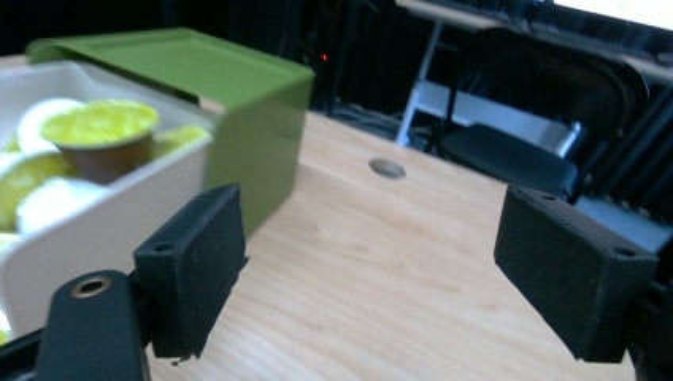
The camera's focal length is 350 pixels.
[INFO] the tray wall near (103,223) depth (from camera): 140 millimeters
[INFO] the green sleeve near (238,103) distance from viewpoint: 205 millimeters
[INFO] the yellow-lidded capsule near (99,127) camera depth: 170 millimeters
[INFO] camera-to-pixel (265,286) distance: 257 millimeters
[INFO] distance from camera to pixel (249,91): 234 millimeters
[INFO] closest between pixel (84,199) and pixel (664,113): Pixel (84,199)
